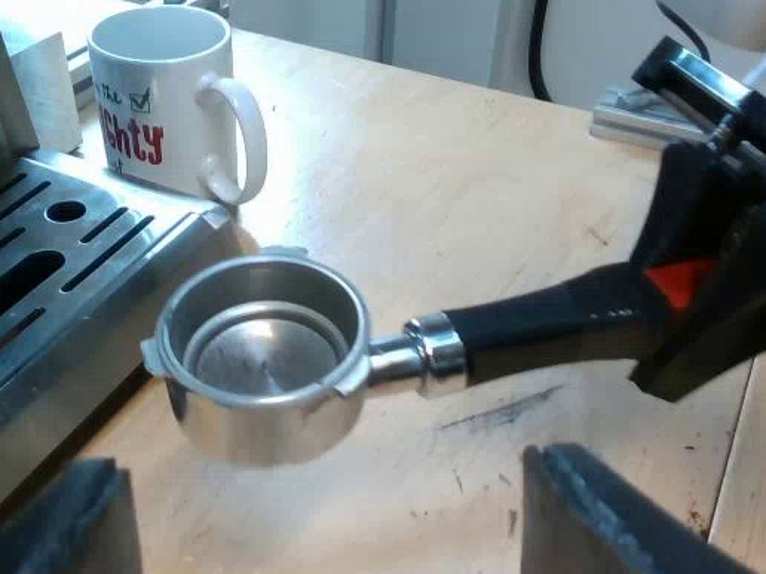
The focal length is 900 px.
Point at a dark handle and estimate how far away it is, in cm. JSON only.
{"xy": [604, 313], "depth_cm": 28.5}
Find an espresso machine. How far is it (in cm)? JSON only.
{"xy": [2, 272], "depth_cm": 39.9}
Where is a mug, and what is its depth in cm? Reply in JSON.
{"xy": [167, 88], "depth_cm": 48.9}
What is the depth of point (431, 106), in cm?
64.8
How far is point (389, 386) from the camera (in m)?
0.272
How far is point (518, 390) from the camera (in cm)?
42.6
